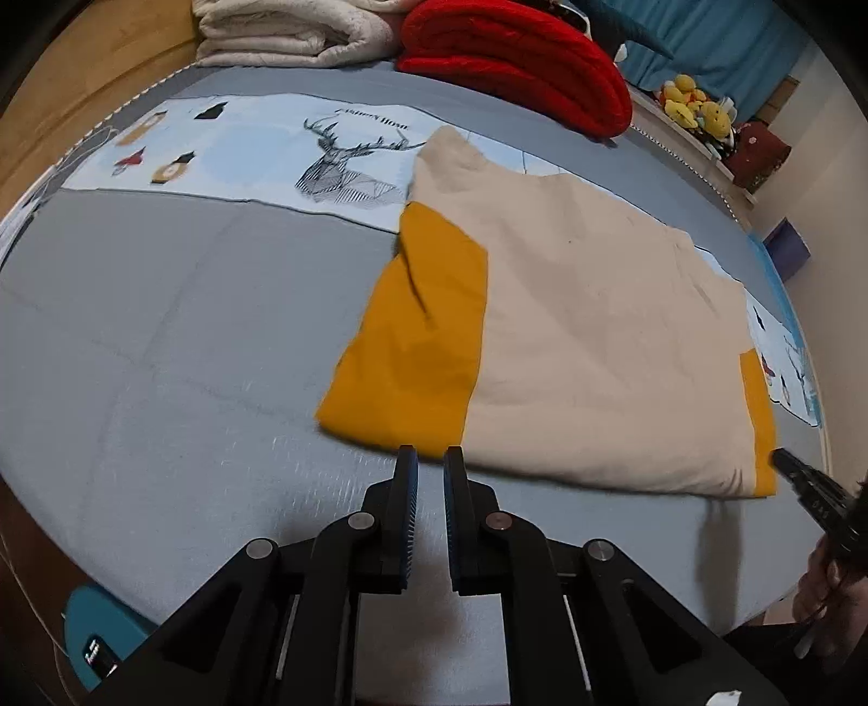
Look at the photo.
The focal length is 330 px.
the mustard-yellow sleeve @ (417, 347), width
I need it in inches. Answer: 3.6 inches wide.
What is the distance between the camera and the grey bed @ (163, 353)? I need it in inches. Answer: Looks like 7.8 inches.
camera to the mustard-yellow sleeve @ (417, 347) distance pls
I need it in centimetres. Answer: Roughly 23.0 centimetres from the viewpoint.
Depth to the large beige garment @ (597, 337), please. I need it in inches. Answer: Its depth is about 11.2 inches.
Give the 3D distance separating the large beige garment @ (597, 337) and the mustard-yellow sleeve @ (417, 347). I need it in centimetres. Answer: Close to 17.4 centimetres.
